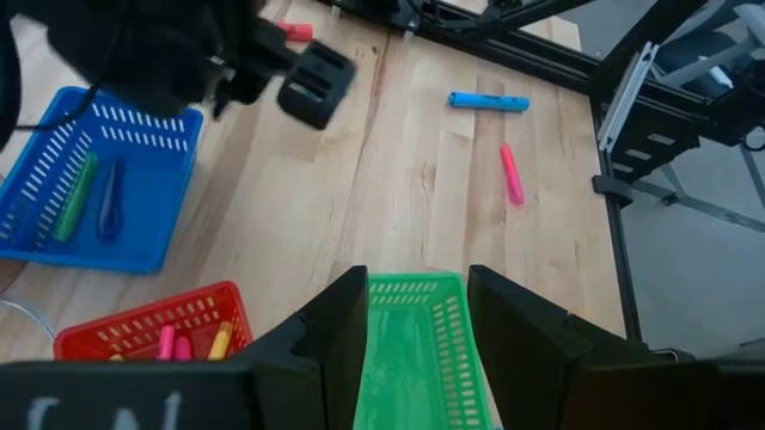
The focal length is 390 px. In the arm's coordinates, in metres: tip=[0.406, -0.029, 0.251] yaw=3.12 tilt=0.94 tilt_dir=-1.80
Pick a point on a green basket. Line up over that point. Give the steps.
Green basket: pixel (423, 393)
Spot straight below the gripper: (317, 399)
Error right in the picture: about 0.092 m
Error up in the picture: about 0.007 m
Picture right, in the arm's axes = (cos(yaw), sin(yaw)) = (cos(3.12), sin(3.12)) = (-1.000, 0.022)
Picture up, in the arm's axes = (-sin(yaw), cos(yaw)) = (-0.022, -1.000)
Move = error right * picture right + error up * picture up = 0.092 * (-1.000, 0.022) + 0.007 * (-0.022, -1.000) = (-0.092, -0.005) m
New position = tip + move = (0.406, -0.029) + (-0.092, -0.005) = (0.314, -0.034) m
Distance to move = sqrt((-0.092)^2 + (-0.005)^2) = 0.092 m
Already lined up (within 0.02 m)? 0.092 >= 0.02, so no
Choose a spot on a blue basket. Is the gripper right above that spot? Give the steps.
Blue basket: pixel (115, 131)
Spot straight below the gripper: (317, 399)
Error right in the picture: about -0.215 m
Error up in the picture: about 0.217 m
Picture right, in the arm's axes = (cos(yaw), sin(yaw)) = (cos(3.12), sin(3.12)) = (-1.000, 0.022)
Picture up, in the arm's axes = (-sin(yaw), cos(yaw)) = (-0.022, -1.000)
Move = error right * picture right + error up * picture up = -0.215 * (-1.000, 0.022) + 0.217 * (-0.022, -1.000) = (0.210, -0.222) m
New position = tip + move = (0.406, -0.029) + (0.210, -0.222) = (0.616, -0.251) m
Distance to move = sqrt(0.210^2 + (-0.222)^2) = 0.306 m
Lined up (within 0.02 m)? 0.306 >= 0.02, so no
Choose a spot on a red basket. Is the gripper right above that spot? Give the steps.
Red basket: pixel (123, 333)
Spot straight below the gripper: (317, 399)
Error right in the picture: about -0.147 m
Error up in the picture: about 0.033 m
Picture right, in the arm's axes = (cos(yaw), sin(yaw)) = (cos(3.12), sin(3.12)) = (-1.000, 0.022)
Picture up, in the arm's axes = (-sin(yaw), cos(yaw)) = (-0.022, -1.000)
Move = error right * picture right + error up * picture up = -0.147 * (-1.000, 0.022) + 0.033 * (-0.022, -1.000) = (0.146, -0.036) m
New position = tip + move = (0.406, -0.029) + (0.146, -0.036) = (0.552, -0.065) m
Distance to move = sqrt(0.146^2 + (-0.036)^2) = 0.150 m
Lined up (within 0.02 m)? 0.150 >= 0.02, so no
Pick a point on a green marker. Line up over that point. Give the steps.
Green marker: pixel (69, 214)
Spot straight below the gripper: (317, 399)
Error right in the picture: about -0.222 m
Error up in the picture: about 0.130 m
Picture right, in the arm's axes = (cos(yaw), sin(yaw)) = (cos(3.12), sin(3.12)) = (-1.000, 0.022)
Picture up, in the arm's axes = (-sin(yaw), cos(yaw)) = (-0.022, -1.000)
Move = error right * picture right + error up * picture up = -0.222 * (-1.000, 0.022) + 0.130 * (-0.022, -1.000) = (0.219, -0.135) m
New position = tip + move = (0.406, -0.029) + (0.219, -0.135) = (0.625, -0.164) m
Distance to move = sqrt(0.219^2 + (-0.135)^2) = 0.257 m
Already lined up (within 0.02 m)? 0.257 >= 0.02, so no
